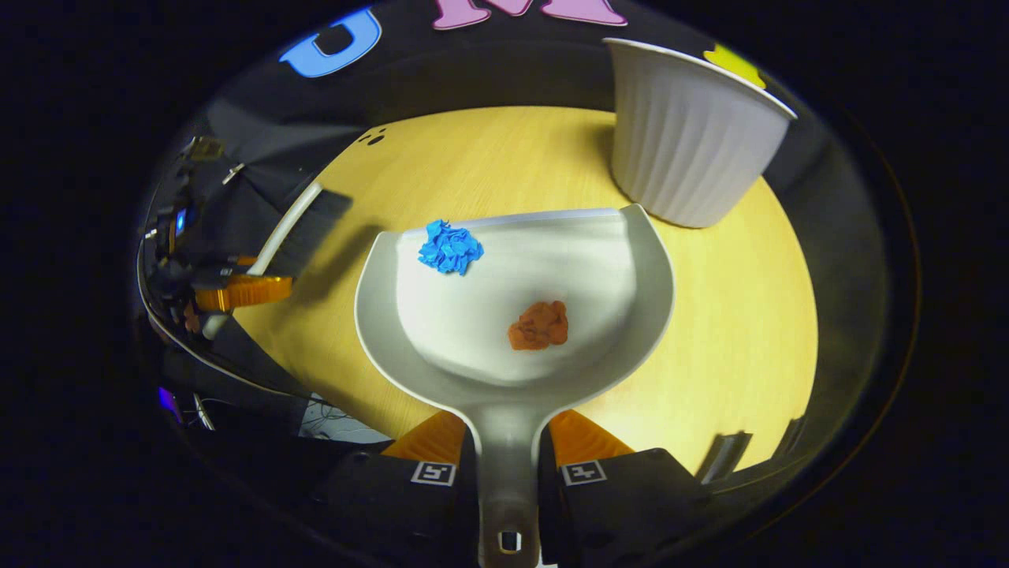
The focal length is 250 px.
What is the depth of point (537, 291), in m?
0.171
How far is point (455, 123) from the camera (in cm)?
35.0
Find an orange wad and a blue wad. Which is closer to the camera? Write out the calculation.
Orange wad: pixel (539, 325), depth ≈ 15.9 cm
Blue wad: pixel (450, 247), depth ≈ 17.9 cm
Compare the depths: 15.9 < 17.9
Closer: orange wad
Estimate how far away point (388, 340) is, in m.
0.150
